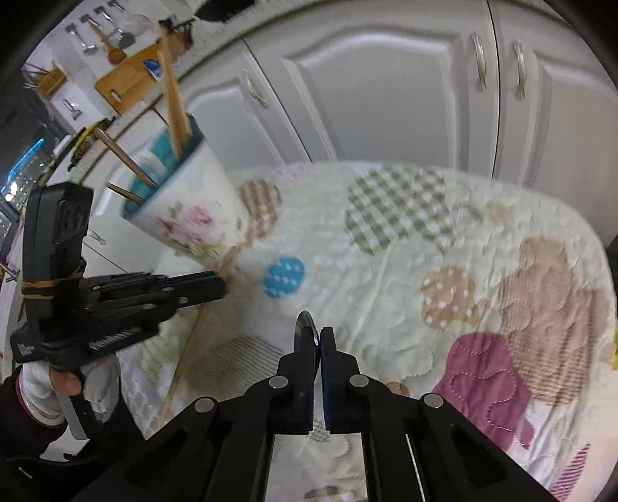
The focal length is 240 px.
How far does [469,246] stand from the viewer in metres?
0.154

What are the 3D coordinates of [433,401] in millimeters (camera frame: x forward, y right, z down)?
(63, 40, 42)

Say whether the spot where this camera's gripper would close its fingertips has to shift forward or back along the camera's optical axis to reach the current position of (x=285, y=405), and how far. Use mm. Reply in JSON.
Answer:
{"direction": "back", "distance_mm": 56}

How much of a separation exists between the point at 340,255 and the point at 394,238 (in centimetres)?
4.7

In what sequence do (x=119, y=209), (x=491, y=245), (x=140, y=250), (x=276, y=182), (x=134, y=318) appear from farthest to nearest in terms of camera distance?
(x=140, y=250) → (x=119, y=209) → (x=276, y=182) → (x=491, y=245) → (x=134, y=318)

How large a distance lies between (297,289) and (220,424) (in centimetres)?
13.9

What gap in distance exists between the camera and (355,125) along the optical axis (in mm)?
420

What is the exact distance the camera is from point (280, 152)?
22.78 inches

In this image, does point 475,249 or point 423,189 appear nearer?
point 475,249

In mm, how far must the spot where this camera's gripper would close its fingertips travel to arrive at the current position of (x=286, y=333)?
56

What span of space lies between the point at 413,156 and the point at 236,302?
0.452m

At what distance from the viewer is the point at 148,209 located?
164mm

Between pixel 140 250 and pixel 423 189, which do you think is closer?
pixel 423 189

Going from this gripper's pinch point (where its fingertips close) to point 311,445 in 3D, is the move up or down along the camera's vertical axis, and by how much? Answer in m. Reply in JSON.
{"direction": "down", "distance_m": 0.079}

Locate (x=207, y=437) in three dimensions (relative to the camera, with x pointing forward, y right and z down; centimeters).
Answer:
(5.3, -3.1, 4.8)

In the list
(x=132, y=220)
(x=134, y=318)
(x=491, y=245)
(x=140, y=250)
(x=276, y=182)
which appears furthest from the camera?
(x=140, y=250)

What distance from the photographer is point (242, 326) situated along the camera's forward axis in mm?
199

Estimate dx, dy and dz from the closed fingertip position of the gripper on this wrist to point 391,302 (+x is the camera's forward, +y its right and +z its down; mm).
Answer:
(32, 56, -16)

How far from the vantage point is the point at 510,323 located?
11.6 cm

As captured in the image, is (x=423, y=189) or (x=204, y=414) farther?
(x=423, y=189)

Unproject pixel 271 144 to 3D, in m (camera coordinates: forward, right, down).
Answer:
(0.558, -0.105, -0.344)

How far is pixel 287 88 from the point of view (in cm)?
38.3

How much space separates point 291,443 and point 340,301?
112mm

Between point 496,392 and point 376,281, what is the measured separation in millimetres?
121

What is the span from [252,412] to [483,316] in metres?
0.150

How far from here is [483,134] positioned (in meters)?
0.295

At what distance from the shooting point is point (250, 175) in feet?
1.066
